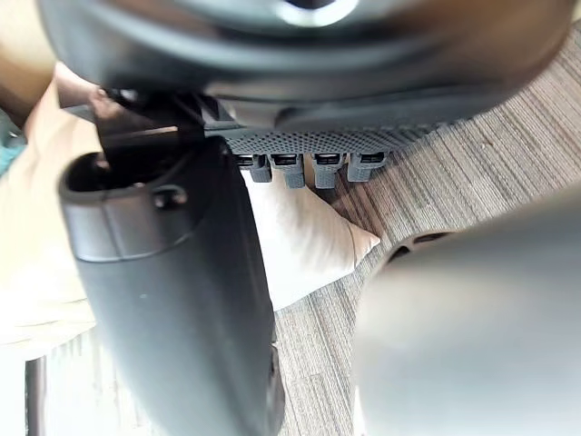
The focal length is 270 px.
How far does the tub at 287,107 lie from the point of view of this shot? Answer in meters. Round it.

no tub in view

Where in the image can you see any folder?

not in frame

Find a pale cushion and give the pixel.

304,246

